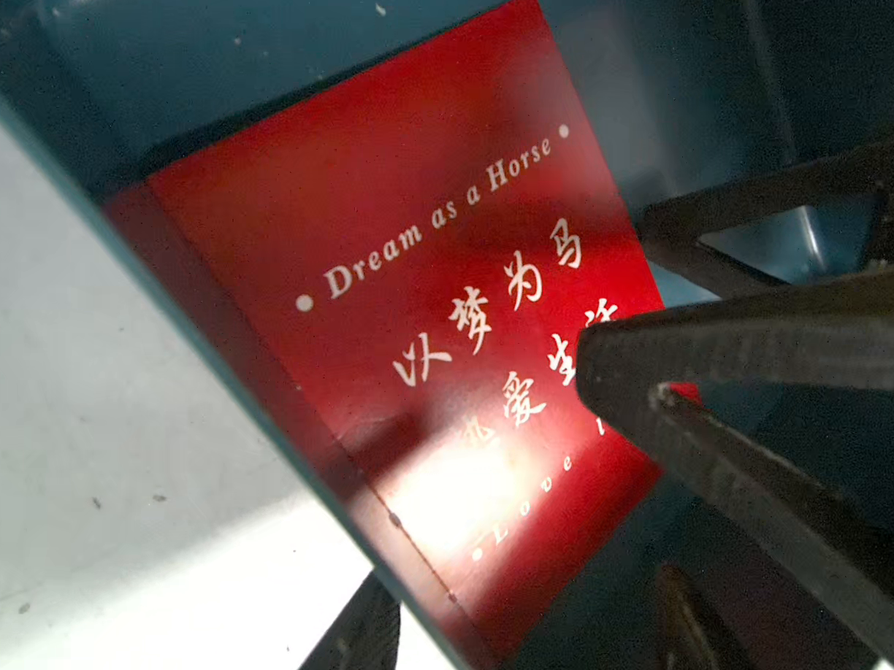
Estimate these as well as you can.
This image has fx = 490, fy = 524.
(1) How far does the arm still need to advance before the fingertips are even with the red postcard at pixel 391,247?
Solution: Around 0.044 m.
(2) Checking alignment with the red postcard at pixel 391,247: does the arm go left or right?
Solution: Left.
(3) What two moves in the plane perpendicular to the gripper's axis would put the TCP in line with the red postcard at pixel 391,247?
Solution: 0.028 m left / 0.048 m up.
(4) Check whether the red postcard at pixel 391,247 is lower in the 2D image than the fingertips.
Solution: No.
